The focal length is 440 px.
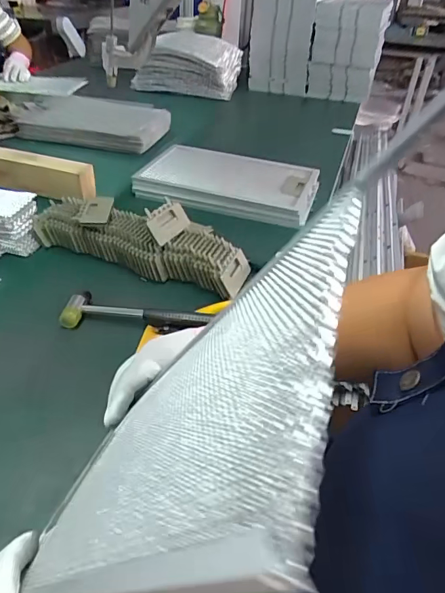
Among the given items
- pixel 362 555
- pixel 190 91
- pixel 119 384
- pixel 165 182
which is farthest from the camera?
pixel 190 91

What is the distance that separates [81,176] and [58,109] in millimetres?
442

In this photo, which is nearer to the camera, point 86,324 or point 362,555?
point 362,555

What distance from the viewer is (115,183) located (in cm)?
104.3

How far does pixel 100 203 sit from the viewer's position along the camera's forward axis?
0.706 metres

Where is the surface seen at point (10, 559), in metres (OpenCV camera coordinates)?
(-0.142, 0.176, 0.290)

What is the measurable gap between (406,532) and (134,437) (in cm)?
24.3

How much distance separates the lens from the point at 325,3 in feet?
4.686

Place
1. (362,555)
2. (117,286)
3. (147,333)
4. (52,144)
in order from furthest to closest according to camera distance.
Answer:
(52,144) → (117,286) → (147,333) → (362,555)

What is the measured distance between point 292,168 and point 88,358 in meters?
0.599

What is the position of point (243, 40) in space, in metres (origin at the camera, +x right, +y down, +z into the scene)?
(0.076, -0.934, 1.621)

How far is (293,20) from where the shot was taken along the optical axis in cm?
139.8

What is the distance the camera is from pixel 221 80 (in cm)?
140.2

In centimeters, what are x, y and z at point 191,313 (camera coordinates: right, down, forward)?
(-4.0, 2.2, 56.4)

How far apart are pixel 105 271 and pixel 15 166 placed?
1.086 ft

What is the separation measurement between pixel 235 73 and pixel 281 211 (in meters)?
0.876

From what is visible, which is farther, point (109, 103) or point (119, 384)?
point (109, 103)

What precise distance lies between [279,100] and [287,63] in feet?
0.418

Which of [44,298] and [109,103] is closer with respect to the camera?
[44,298]

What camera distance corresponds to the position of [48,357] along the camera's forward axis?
523mm

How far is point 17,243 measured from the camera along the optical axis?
0.686 m

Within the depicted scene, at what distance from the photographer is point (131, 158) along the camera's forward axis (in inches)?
39.51

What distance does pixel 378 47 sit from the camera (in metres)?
1.472
